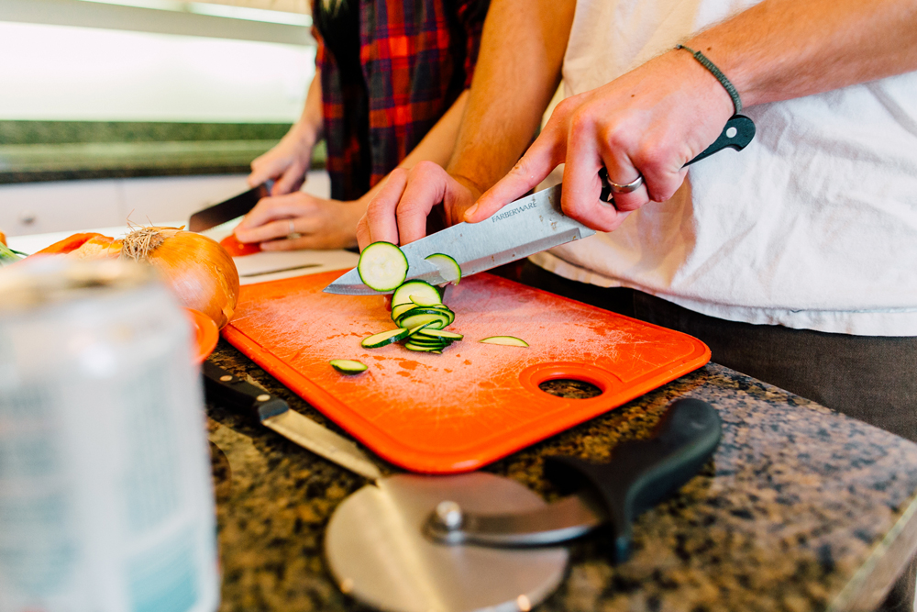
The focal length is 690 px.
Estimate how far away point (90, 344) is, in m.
0.188
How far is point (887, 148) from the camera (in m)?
0.438
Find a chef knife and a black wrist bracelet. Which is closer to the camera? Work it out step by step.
Chef knife: pixel (512, 228), depth: about 48.8 cm
Black wrist bracelet: pixel (717, 75), depth: about 41.5 cm
Depths: 41.5 < 48.8
Closer to the camera: black wrist bracelet
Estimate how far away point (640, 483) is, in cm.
27.6
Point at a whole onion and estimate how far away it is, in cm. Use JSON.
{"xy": [189, 268], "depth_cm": 44.1}
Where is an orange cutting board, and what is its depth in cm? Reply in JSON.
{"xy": [458, 380], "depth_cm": 39.3}
